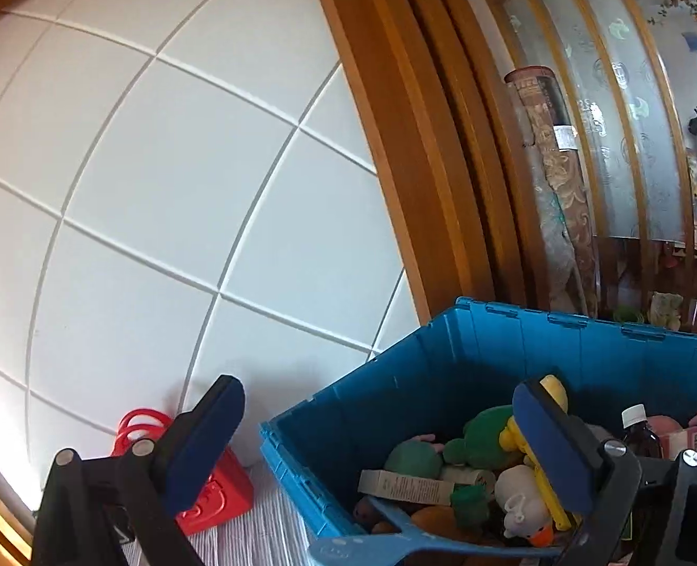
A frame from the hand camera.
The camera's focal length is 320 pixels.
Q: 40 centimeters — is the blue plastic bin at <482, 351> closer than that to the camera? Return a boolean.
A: False
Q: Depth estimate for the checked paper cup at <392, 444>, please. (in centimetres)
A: No checked paper cup visible
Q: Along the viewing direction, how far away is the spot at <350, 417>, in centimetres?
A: 43.0
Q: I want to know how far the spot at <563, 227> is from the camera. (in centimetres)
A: 88.0
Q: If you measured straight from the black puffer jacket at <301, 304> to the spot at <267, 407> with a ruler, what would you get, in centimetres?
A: No black puffer jacket in view
